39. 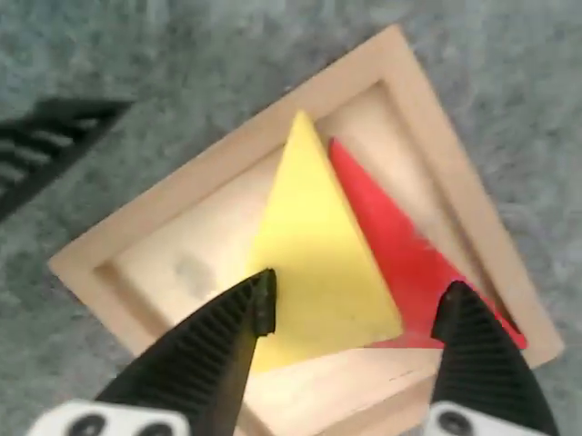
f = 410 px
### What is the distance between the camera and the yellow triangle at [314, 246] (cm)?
From where the picture was taken, the yellow triangle at [314, 246] is about 12.0 cm away.

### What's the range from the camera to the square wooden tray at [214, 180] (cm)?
From the viewpoint of this photo, the square wooden tray at [214, 180] is 11.8 cm away.

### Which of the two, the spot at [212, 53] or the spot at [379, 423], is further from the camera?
Looking at the spot at [212, 53] and the spot at [379, 423], the one further back is the spot at [379, 423].

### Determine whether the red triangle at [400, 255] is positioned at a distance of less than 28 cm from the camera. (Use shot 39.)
Yes

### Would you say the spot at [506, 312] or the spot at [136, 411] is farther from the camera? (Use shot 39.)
Comparing the spot at [506, 312] with the spot at [136, 411], the object at greater depth is the spot at [506, 312].

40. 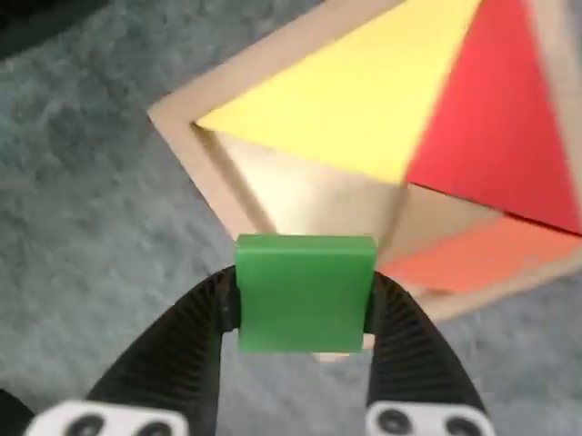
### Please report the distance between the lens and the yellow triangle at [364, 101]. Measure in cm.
The camera sees the yellow triangle at [364, 101] at a depth of 12.8 cm.

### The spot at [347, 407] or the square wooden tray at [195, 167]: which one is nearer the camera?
Of the spot at [347, 407] and the square wooden tray at [195, 167], nearest the camera position is the square wooden tray at [195, 167].

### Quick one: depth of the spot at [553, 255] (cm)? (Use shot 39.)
The spot at [553, 255] sits 13.2 cm from the camera.

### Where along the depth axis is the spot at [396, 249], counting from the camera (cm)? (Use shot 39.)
The spot at [396, 249] lies at roughly 12.4 cm from the camera.

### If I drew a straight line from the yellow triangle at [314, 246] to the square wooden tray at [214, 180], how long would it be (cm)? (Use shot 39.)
The actual distance between the yellow triangle at [314, 246] and the square wooden tray at [214, 180] is close to 3.5 cm.

